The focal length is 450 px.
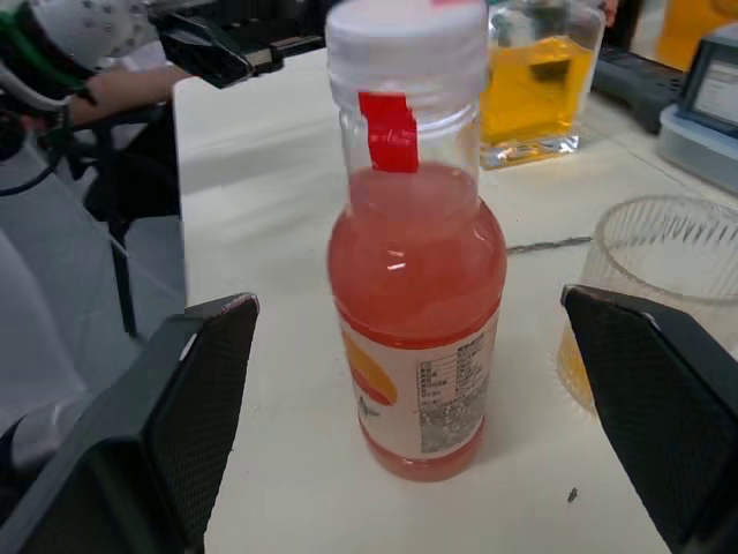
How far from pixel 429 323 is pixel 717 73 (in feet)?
1.165

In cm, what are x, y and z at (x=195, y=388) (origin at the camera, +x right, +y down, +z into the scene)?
(-2.6, 1.8, 6.8)

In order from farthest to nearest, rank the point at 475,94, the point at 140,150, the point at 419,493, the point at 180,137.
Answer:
the point at 140,150, the point at 180,137, the point at 419,493, the point at 475,94

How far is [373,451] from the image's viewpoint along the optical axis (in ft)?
0.703

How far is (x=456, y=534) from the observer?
0.193 metres

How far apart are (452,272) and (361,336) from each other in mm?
37

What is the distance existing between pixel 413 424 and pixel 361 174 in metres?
0.100

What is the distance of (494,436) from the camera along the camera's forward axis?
22.4 centimetres

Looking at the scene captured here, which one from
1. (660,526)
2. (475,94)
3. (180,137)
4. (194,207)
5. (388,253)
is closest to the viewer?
(660,526)

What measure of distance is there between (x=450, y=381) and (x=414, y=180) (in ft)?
0.244

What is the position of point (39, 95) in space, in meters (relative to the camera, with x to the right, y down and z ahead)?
(-0.240, -0.128, 0.326)

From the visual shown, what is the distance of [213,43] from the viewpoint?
247 millimetres

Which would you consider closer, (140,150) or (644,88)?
(644,88)

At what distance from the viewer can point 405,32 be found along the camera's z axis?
91mm

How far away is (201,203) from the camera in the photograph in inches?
15.51

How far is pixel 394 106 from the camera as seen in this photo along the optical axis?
101 millimetres

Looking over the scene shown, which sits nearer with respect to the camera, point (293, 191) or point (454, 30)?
point (454, 30)

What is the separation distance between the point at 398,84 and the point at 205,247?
0.287 m

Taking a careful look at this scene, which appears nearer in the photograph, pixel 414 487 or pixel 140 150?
pixel 414 487

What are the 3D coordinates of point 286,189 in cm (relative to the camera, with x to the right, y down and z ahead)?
(-7.3, -7.2, 40.2)

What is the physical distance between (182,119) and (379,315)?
48.0 centimetres

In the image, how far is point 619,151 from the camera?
1.331 ft

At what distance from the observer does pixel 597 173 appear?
0.385m
